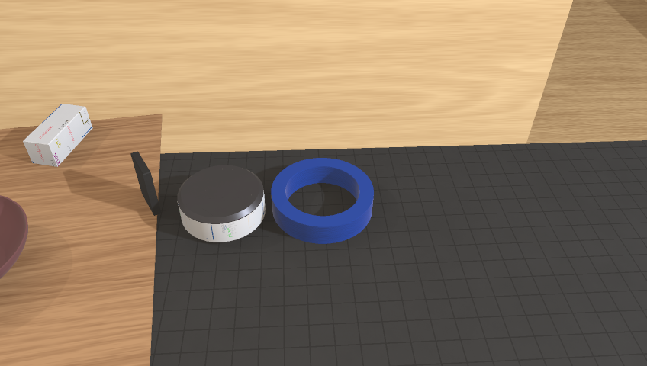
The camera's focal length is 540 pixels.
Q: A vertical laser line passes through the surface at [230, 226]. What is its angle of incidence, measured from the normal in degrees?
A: 90
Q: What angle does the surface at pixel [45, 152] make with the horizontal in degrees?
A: 90
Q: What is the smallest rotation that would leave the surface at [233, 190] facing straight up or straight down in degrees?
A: 0
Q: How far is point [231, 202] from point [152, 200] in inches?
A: 3
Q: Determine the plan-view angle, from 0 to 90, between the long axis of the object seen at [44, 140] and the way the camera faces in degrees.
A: 11
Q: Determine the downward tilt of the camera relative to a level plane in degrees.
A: 41
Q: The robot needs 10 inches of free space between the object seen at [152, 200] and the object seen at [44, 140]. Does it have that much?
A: No.
